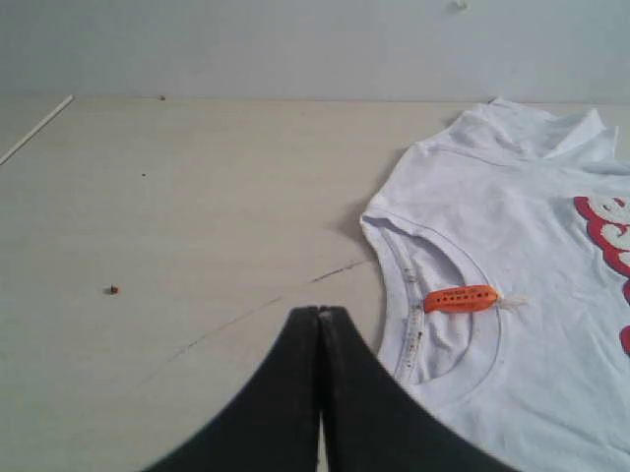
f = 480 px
straight-line distance the small brown crumb located at (x=113, y=289) to the collar located at (x=455, y=389): 254 millimetres
direct distance the surface at (x=138, y=292)–the surface at (x=451, y=269): 245 millimetres
depth of the collar located at (x=455, y=389): 299 millimetres
closest to lens, the small brown crumb located at (x=113, y=289) or the surface at (x=59, y=33): the small brown crumb located at (x=113, y=289)
closest to lens, the surface at (x=393, y=164) or the surface at (x=138, y=292): the surface at (x=138, y=292)
farther from camera (the surface at (x=103, y=179) vs the surface at (x=121, y=42)): the surface at (x=121, y=42)
sensor-to-surface at (x=135, y=17) distance: 602 millimetres
the surface at (x=135, y=17) to the surface at (x=393, y=164) straight line: 367 millimetres
